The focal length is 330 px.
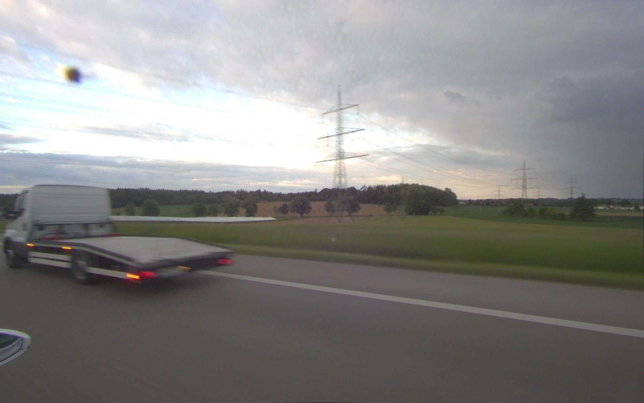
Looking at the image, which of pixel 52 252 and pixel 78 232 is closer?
pixel 78 232

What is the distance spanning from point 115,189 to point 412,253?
29.3 ft

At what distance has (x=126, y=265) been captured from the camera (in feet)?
19.3

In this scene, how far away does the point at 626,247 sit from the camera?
8.14 meters

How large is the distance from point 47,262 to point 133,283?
10.7 feet

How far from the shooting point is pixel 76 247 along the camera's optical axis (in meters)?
6.74

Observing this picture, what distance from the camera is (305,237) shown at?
13342mm

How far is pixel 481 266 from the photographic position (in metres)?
8.17

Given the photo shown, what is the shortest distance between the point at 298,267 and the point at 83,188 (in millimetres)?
5764

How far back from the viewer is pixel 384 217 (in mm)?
18667

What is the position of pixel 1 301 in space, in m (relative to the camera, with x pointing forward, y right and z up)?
(5.45, -5.32, -1.49)

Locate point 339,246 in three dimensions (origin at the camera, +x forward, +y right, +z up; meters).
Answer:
(12.07, 0.63, -1.38)

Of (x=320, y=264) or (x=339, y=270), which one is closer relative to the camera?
(x=339, y=270)

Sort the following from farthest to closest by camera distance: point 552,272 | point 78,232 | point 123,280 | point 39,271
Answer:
1. point 39,271
2. point 552,272
3. point 78,232
4. point 123,280

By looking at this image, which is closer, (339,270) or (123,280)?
(123,280)

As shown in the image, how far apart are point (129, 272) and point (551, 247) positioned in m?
10.6

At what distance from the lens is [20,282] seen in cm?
692

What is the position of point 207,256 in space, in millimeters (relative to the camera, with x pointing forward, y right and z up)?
(5961, -2084, -840)

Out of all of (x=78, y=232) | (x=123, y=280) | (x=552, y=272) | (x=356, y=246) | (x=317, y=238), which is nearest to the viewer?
(x=123, y=280)

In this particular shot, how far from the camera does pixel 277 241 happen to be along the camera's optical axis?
45.3 feet

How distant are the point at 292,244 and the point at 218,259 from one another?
7498mm

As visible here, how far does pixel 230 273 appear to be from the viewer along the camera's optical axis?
584 cm

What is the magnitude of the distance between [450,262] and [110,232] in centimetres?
968
